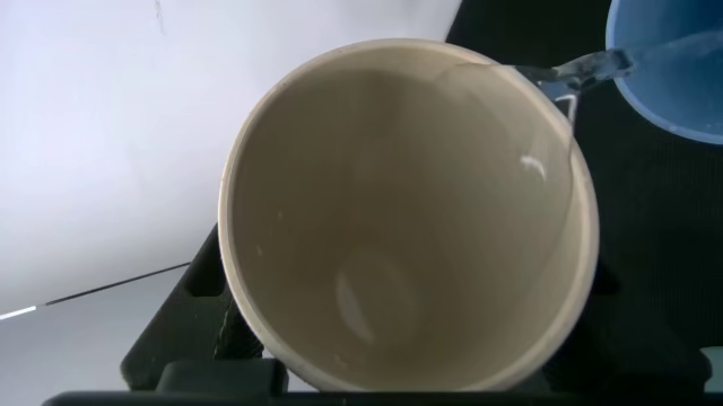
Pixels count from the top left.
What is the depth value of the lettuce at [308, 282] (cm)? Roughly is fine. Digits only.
Not in view.
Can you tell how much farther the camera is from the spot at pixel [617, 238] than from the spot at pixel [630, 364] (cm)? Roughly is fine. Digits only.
17
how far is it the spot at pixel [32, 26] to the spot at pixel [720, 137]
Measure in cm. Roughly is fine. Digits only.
34
